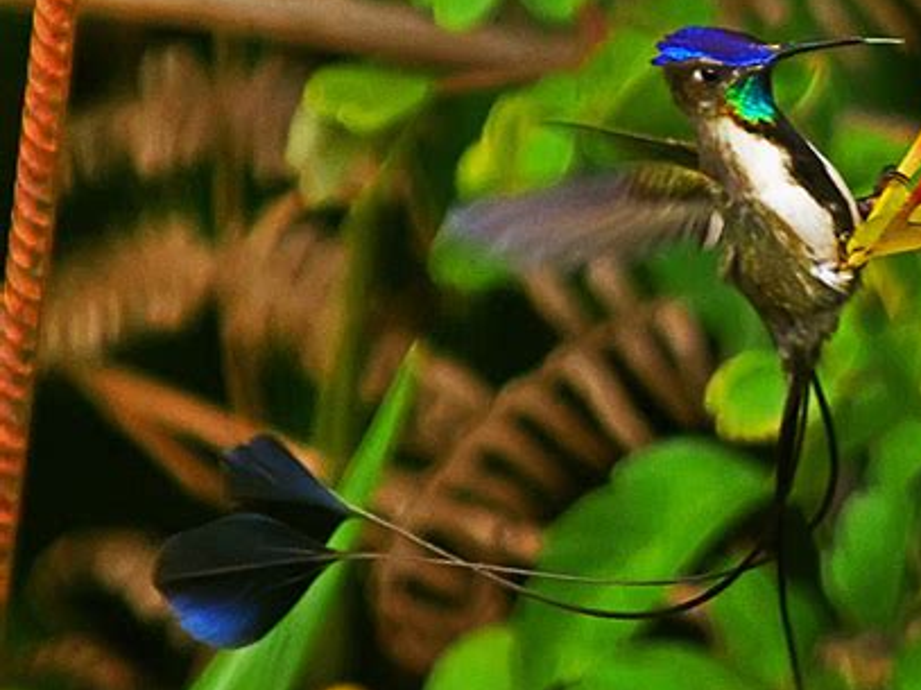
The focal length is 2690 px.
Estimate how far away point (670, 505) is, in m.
0.391
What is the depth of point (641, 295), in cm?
40.6
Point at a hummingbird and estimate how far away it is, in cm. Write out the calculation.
Location: (569, 231)
Endpoints: (202, 639), (894, 41)
Span in pixels = sqrt((894 - 202)^2 + (639 - 41)^2) = 915 px
Actual span ≈ 12.6 cm
Distance = focal length * actual span / span in pixels = 2690 * 12.6 / 915 = 37.0 cm
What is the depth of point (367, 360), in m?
0.411
